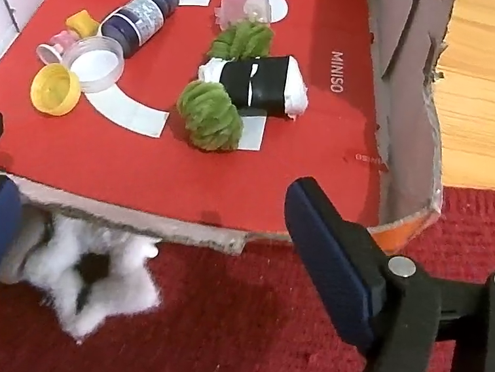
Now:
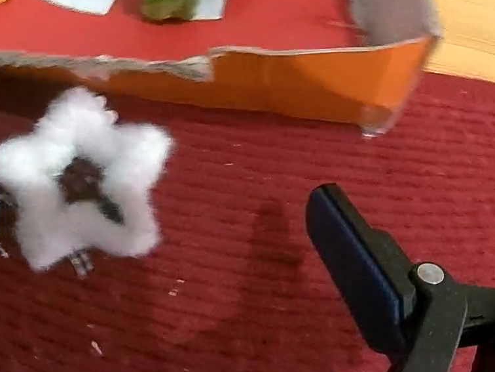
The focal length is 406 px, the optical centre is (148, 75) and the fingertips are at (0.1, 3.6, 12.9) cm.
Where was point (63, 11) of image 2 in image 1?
[119, 129]
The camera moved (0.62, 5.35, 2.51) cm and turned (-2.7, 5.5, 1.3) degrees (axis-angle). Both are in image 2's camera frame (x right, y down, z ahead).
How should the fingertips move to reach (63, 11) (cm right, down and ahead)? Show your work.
Same point in image 1: (119, 129)
Lens distortion: small
Without the rotation = (119, 129) rotated by (2.7, -5.5, -1.3) degrees = (81, 111)
Shift in y = 111 − 11 = 100 px
Pixels from centre = 111 − 75 = 36 px
Depth = (focal length × move down − pixels from centre × move ahead) / shift = (406 × 5.35 − 36 × 2.51) / 100 = (2172.1 − 90.36) / 100 = 2081.74 / 100 = 20.8 cm
Right of the camera ≈ -4.5 cm
Down from the camera ≈ -3.4 cm
From the fingertips = (right, down, depth) − fingertips = (-4.5, -3.4, 20.8) − (0.1, 3.6, 12.9) = (-4.6, -7.0, 7.9) cm
If I closed now, would that point be between the fingertips? no
